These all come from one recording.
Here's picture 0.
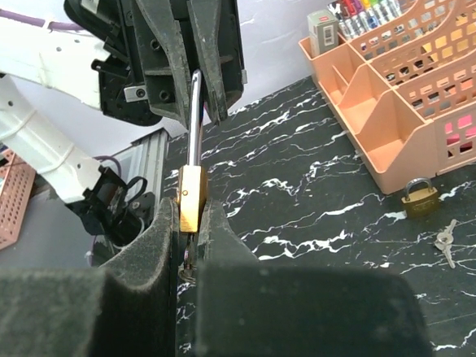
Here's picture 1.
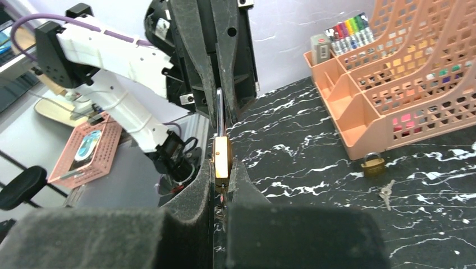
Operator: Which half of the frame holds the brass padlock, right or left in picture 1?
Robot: right
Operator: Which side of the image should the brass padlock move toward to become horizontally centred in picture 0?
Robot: left
